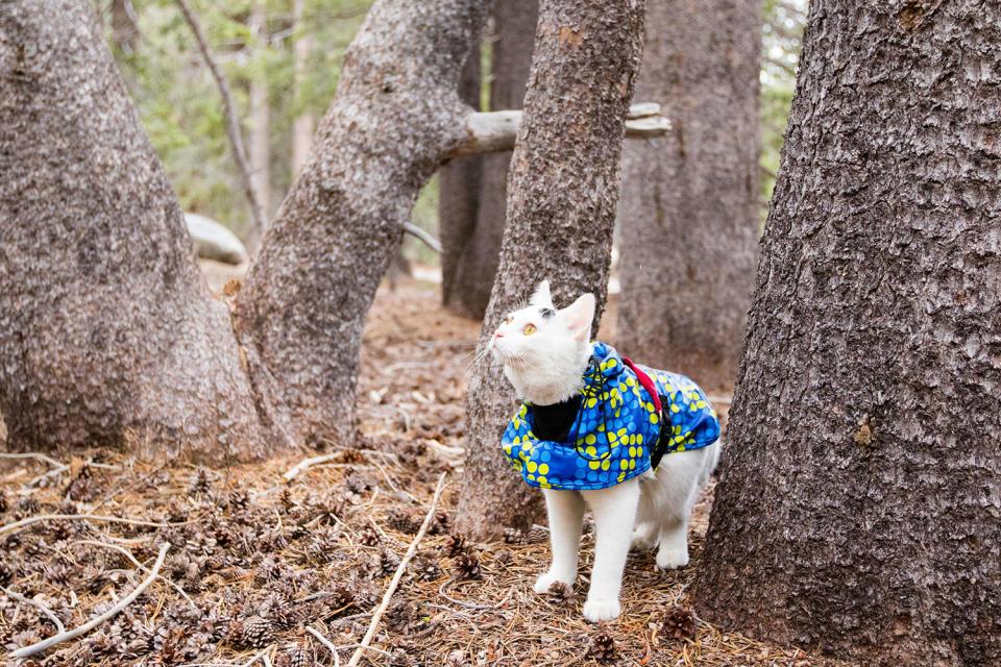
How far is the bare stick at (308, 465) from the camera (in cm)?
378.0
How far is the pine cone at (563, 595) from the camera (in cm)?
257.6
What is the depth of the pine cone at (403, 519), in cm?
326.2
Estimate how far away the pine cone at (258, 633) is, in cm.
243.0
